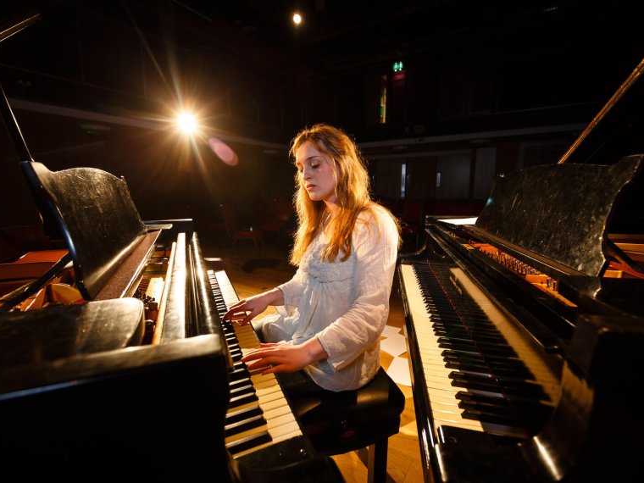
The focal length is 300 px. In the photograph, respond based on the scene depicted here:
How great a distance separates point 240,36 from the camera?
957cm

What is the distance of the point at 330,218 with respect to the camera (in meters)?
1.96

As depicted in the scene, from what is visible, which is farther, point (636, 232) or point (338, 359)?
point (636, 232)

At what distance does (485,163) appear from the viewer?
477 inches

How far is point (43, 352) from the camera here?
60 centimetres

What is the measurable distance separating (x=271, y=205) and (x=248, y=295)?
855cm

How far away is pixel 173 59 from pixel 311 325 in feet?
35.1

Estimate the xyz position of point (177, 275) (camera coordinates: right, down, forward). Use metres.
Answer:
(-0.61, 0.15, 1.28)

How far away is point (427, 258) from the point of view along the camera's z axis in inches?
109

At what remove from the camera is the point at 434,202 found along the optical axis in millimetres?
9976

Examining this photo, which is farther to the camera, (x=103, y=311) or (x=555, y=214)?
(x=555, y=214)

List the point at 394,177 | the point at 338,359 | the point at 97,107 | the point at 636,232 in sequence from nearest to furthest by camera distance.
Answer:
the point at 338,359, the point at 636,232, the point at 97,107, the point at 394,177

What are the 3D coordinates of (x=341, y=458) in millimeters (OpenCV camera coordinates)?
(131, 1432, 2014)

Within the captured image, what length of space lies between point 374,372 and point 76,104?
9.06m

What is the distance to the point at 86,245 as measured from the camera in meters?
0.98

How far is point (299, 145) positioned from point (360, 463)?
2.05 metres

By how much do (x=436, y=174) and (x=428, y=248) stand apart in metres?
11.7

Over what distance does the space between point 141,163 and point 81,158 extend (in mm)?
1625

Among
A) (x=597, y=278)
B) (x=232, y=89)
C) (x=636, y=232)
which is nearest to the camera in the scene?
(x=597, y=278)

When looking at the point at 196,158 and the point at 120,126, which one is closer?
the point at 120,126

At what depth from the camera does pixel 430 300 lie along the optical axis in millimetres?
1925

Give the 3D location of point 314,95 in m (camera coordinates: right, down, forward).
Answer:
(-0.33, -6.46, 13.46)

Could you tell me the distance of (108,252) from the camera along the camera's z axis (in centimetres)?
118
